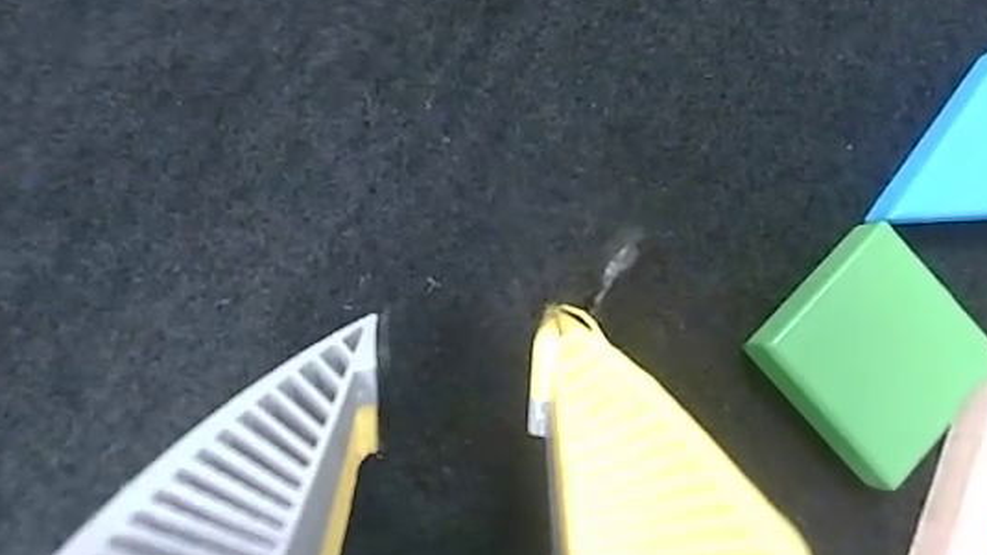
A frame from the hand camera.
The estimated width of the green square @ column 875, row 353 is 3 centimeters.
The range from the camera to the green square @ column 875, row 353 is 15 centimeters.
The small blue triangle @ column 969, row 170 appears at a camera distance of 16 centimeters.
